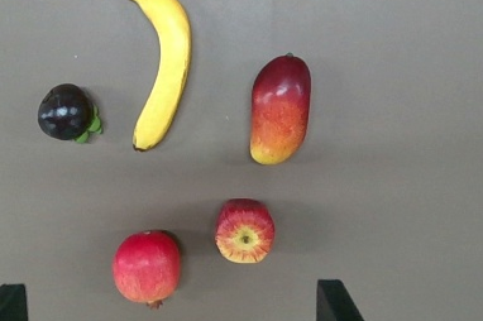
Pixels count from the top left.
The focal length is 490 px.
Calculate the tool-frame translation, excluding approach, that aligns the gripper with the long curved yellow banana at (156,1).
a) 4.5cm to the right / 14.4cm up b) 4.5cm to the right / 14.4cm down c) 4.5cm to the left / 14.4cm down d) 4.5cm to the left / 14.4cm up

d) 4.5cm to the left / 14.4cm up

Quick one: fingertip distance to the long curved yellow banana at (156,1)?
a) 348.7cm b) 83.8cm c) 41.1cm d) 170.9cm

c) 41.1cm

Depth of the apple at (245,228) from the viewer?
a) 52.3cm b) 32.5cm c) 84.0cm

a) 52.3cm

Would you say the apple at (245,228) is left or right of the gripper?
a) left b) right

b) right

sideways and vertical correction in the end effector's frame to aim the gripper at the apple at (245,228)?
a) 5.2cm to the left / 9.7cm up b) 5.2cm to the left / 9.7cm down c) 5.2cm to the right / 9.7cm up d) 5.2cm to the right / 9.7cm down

d) 5.2cm to the right / 9.7cm down

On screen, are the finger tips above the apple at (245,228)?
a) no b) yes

a) no

